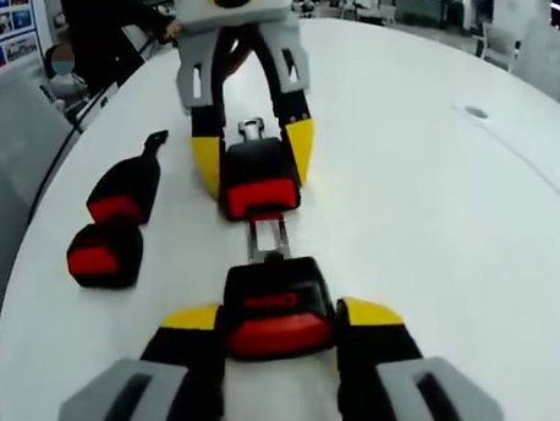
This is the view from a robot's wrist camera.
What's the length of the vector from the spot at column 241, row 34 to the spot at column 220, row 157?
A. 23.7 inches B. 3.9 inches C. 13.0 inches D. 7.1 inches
B
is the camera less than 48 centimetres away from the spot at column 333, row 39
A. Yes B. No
B
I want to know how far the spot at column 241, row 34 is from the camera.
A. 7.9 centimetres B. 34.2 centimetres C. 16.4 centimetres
C
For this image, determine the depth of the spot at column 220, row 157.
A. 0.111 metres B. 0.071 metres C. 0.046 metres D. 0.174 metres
D
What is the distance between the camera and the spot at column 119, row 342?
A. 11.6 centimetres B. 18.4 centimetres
A
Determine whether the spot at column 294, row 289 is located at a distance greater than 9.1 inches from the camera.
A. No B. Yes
A
